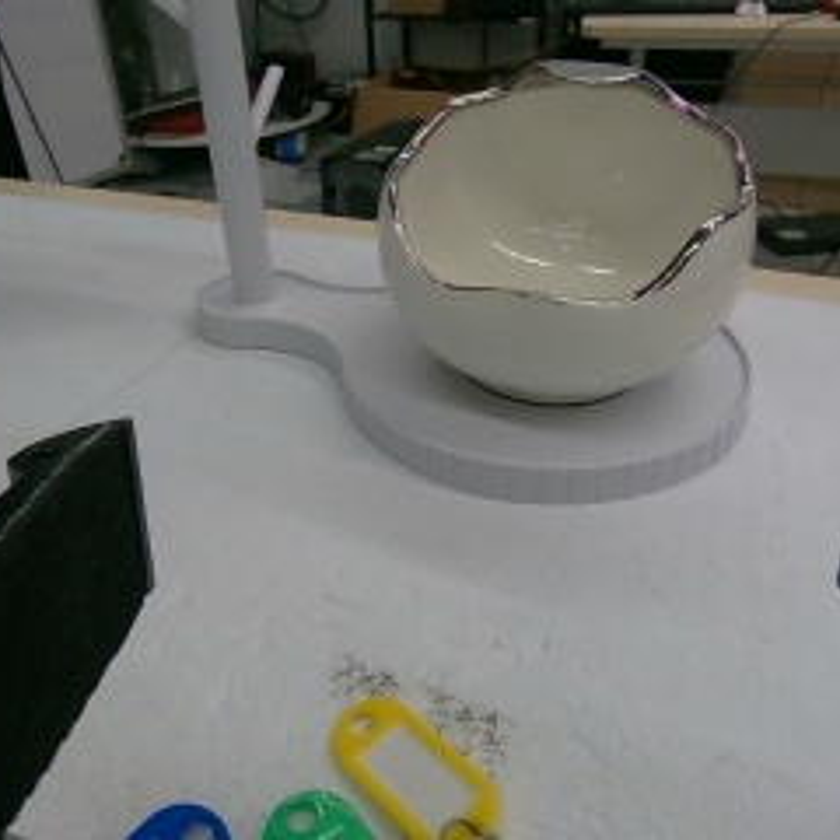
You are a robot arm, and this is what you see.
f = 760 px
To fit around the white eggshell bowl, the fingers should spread 0.125m.
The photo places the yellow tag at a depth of 0.181m.
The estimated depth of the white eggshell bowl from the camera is 0.327m.
